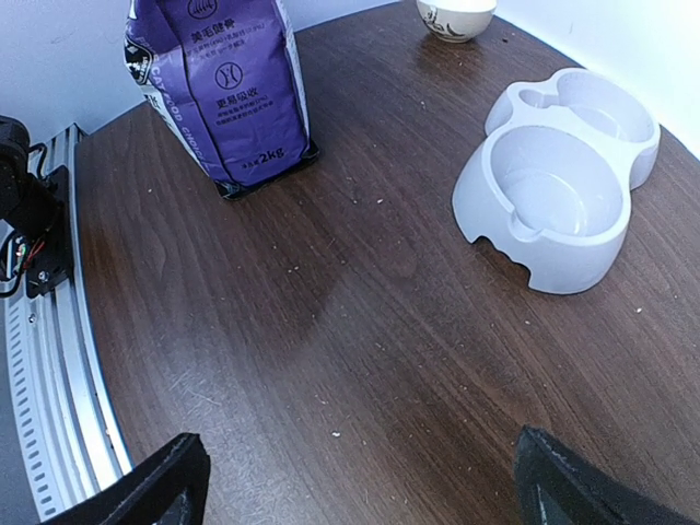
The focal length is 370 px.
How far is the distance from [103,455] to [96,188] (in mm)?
306

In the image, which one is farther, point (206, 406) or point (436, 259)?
point (436, 259)

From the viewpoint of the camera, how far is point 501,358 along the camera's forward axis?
0.248 metres

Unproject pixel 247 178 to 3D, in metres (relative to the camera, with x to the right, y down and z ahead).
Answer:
(-0.100, -0.075, 0.328)

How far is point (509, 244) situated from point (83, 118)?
62.8cm

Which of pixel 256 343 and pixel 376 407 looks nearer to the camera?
pixel 376 407

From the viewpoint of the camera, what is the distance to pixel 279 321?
0.274 meters

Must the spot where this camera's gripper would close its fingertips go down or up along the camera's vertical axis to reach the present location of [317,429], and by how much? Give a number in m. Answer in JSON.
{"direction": "down", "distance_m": 0.060}

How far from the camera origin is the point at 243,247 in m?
0.309

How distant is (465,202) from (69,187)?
1.548 feet

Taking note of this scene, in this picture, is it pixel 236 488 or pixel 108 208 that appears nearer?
pixel 236 488

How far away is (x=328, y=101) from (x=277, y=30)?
17.2cm

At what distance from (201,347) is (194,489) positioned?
0.642 feet

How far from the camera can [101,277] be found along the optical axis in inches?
12.00

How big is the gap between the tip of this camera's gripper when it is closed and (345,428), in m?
0.152

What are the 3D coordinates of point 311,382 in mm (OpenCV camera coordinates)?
(-31, 86, 250)

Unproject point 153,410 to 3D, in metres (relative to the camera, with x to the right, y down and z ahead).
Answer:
(-0.156, 0.116, 0.241)

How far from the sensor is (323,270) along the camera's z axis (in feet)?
0.962

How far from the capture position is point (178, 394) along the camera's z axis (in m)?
0.248

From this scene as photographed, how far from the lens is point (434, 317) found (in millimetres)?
267

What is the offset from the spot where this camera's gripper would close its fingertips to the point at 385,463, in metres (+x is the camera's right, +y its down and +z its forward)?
(0.018, 0.079, 0.126)

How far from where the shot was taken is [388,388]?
24.4 cm

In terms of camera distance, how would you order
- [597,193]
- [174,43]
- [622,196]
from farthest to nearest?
[597,193] → [622,196] → [174,43]

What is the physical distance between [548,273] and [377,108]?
0.834 ft

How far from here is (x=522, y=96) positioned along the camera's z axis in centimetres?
32.4

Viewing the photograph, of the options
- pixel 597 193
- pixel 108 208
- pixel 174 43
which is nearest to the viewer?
pixel 174 43

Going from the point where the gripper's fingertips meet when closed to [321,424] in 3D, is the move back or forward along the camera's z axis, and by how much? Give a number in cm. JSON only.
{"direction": "forward", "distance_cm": 14.2}
